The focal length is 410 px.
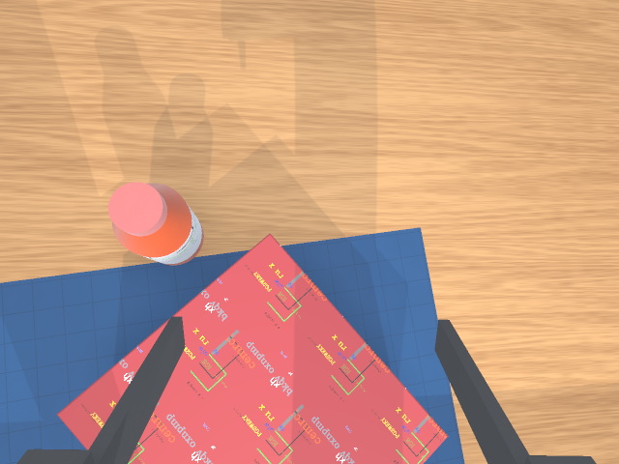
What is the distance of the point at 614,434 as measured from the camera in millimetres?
380

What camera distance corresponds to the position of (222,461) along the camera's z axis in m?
0.24

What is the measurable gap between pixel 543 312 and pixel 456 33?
293mm

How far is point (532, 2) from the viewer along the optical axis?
44.3 centimetres

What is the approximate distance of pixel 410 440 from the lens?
10.20 inches

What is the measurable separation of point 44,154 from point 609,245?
536 mm

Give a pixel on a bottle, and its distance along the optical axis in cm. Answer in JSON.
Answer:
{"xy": [155, 222], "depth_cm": 23.6}

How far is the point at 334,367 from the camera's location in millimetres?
259

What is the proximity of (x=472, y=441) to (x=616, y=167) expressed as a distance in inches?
12.33

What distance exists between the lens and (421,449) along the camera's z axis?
0.26 m

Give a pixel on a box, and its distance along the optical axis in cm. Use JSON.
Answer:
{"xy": [266, 381], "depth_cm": 25.3}

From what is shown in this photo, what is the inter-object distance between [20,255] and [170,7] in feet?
0.85

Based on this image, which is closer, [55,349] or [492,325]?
[55,349]

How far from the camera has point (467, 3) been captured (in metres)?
0.43

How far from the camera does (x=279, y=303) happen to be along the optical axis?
261mm

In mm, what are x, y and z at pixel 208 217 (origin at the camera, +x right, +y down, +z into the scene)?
(-89, -12, 360)

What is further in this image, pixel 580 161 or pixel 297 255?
pixel 580 161

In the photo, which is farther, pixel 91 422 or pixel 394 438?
pixel 394 438

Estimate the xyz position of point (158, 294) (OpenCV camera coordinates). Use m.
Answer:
(-0.127, 0.052, 0.344)
